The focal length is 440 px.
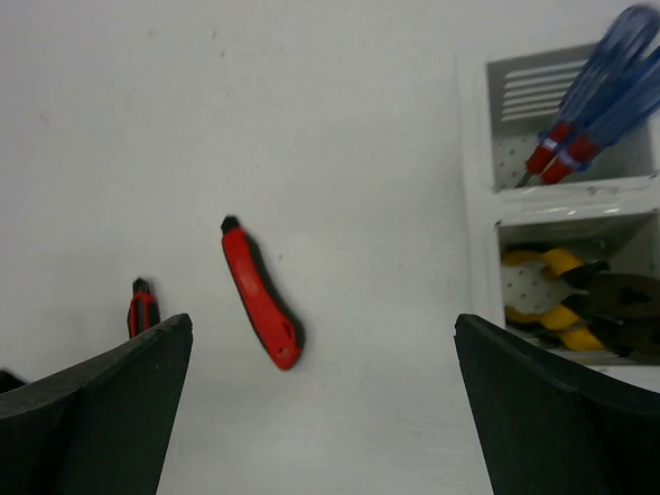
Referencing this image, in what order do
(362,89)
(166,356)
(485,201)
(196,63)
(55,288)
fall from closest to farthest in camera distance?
(166,356)
(485,201)
(362,89)
(196,63)
(55,288)

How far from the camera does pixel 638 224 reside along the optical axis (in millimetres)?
228

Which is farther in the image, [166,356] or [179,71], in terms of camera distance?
[179,71]

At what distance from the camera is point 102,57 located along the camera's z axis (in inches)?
20.97

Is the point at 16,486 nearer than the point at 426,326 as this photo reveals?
Yes

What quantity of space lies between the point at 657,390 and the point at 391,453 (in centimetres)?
21.5

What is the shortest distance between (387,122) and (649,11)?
0.216 metres

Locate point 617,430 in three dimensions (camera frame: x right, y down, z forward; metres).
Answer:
(0.044, 0.028, 0.066)

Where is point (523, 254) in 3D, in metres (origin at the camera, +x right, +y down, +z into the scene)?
(0.128, 0.005, 0.290)

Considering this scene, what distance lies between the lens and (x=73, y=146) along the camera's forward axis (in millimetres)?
531

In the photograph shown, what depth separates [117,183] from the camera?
1.640 ft

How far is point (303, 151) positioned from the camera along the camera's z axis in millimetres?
423

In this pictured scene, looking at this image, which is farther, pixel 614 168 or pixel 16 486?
pixel 614 168

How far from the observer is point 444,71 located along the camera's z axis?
38.6cm

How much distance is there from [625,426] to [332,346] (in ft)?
1.094

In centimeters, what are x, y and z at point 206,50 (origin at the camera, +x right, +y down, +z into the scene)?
(-13.4, -21.4, 47.9)

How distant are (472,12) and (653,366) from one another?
31.8cm

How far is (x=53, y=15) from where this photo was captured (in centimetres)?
57.3

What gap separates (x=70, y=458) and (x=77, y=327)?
0.483m

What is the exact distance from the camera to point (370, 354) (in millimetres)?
377

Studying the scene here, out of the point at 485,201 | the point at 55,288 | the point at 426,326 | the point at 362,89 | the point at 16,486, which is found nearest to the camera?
the point at 16,486

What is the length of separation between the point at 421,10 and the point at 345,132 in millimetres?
128

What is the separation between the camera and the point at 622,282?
0.207 meters
